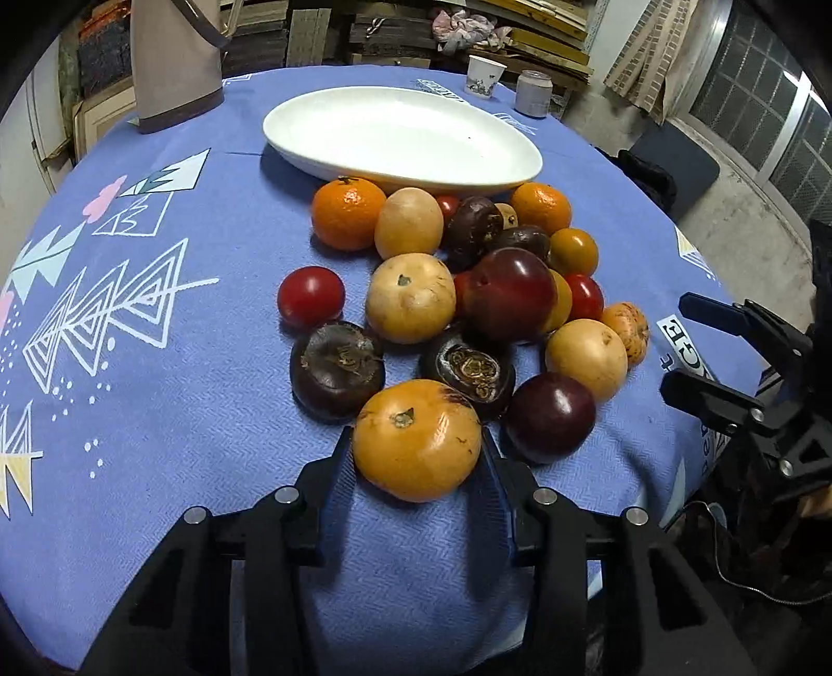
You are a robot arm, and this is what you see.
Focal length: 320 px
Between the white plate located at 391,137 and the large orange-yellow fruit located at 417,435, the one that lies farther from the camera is the white plate.
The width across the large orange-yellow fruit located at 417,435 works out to four centimetres.
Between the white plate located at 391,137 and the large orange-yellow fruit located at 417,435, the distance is twenty-nine centimetres.
